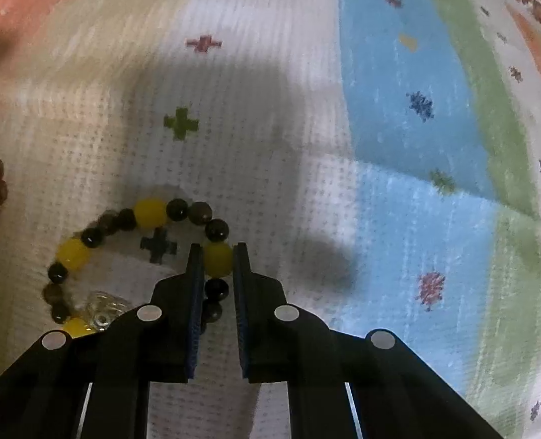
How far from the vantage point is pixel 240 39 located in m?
0.154

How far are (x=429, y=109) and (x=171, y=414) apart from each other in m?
0.223

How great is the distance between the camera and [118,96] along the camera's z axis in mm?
130

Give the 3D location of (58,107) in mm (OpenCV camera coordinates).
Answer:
(-107, -55, 122)

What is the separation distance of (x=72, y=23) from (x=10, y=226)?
13.1 centimetres

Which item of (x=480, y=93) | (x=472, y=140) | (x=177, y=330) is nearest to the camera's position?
(x=177, y=330)

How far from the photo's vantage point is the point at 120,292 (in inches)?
4.61

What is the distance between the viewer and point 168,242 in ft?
0.412

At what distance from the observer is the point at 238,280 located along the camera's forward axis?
100mm

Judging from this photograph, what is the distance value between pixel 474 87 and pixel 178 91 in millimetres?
234

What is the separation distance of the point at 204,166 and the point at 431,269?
0.129 metres

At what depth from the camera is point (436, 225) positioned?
0.506 feet

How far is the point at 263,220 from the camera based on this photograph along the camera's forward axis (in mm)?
133

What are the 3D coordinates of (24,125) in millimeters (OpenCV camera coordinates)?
(-125, -46, 117)

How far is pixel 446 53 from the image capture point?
202 mm

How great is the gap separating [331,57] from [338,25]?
0.115 feet

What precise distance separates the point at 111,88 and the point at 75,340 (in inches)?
4.82

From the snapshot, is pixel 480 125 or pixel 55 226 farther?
pixel 480 125

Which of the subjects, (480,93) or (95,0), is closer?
(95,0)

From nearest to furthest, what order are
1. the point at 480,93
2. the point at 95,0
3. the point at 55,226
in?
the point at 55,226 → the point at 95,0 → the point at 480,93

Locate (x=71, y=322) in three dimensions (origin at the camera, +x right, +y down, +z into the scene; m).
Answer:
(-0.083, 0.048, 0.109)

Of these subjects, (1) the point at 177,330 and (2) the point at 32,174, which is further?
(2) the point at 32,174

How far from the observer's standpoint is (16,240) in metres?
0.108
